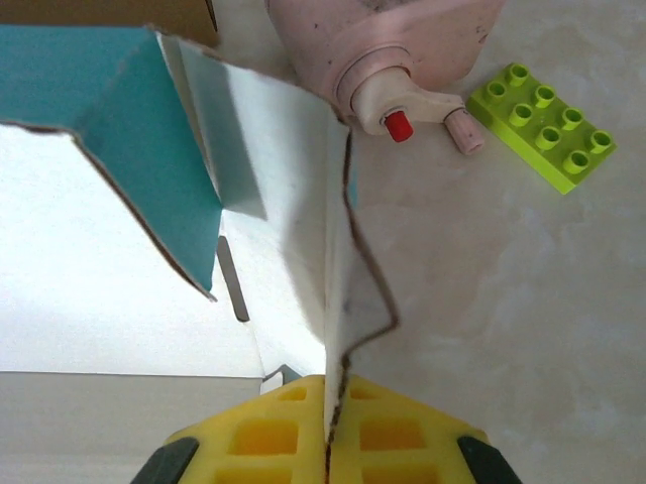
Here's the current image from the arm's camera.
The scene depth at the spot at x=547, y=257 is 17.1 centimetres.
The camera's distance to the spot at x=630, y=394 comes out to 15.4 centimetres.
Between the spot at x=485, y=321 and the spot at x=637, y=280, the distance is 7.0 centimetres.
Going straight from the spot at x=519, y=417 to the spot at x=547, y=257 covers 6.8 centimetres.
Measured from the camera, the spot at x=233, y=373 is 15.4 centimetres away.
